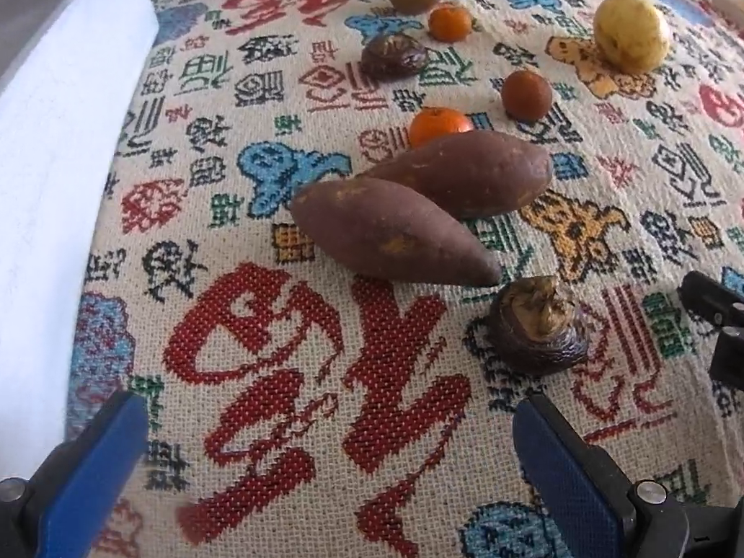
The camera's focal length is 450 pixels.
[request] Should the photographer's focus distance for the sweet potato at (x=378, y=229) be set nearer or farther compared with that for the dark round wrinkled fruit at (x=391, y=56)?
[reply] nearer
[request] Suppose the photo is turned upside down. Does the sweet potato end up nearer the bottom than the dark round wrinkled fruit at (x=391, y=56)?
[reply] no
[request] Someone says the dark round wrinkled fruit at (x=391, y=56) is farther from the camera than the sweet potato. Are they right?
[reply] yes
